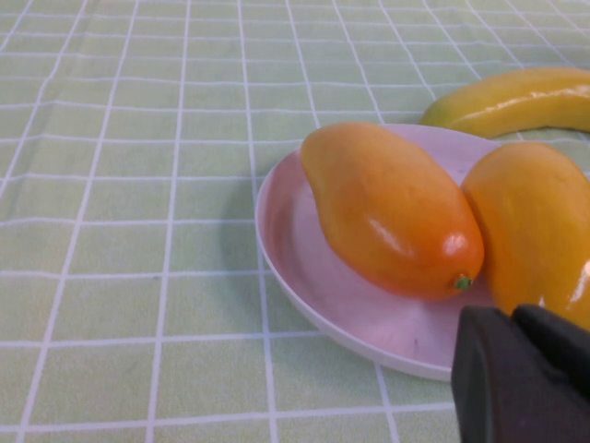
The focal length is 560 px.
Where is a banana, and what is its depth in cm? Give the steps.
Location: (539, 97)
Endpoints: (503, 73), (507, 132)
Apparent size = √((507 - 503)² + (132 - 73)²) = 59 px
Physical size ≈ 4.4 cm
Depth = focal length × physical size / apparent size = 560 × 4.4 / 59 = 41.8 cm
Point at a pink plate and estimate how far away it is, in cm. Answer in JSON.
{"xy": [404, 334], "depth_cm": 26.3}
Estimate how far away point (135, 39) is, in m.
0.482
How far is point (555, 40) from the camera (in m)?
0.546
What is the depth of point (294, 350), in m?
0.255
